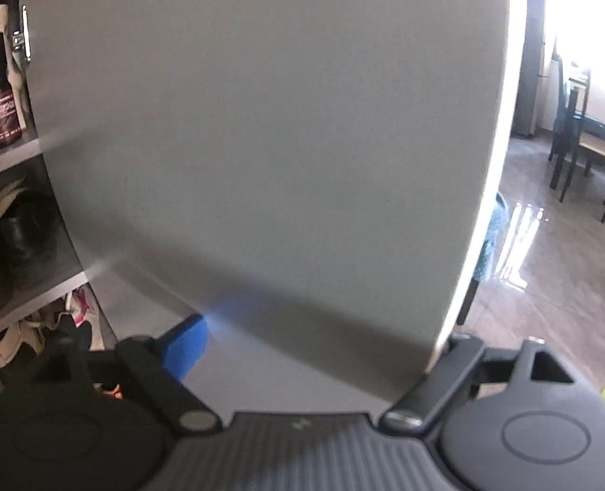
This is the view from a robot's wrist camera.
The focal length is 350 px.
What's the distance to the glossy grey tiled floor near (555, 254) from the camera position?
1.21 metres
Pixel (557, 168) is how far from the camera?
1.67 metres
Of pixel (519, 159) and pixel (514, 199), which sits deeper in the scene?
pixel (519, 159)
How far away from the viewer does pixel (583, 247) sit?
1.23 metres
